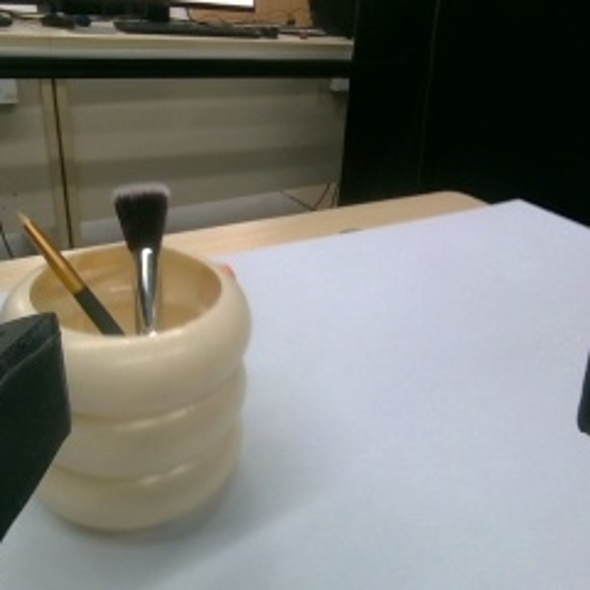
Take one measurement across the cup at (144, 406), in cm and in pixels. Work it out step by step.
Actual span ≈ 12.7 cm
Endpoints: (110, 248), (169, 522)
Span in the image = √((169 - 110)² + (522 - 248)²) = 280 px
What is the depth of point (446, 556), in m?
0.237
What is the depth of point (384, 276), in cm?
46.9
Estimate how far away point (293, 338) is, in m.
0.376
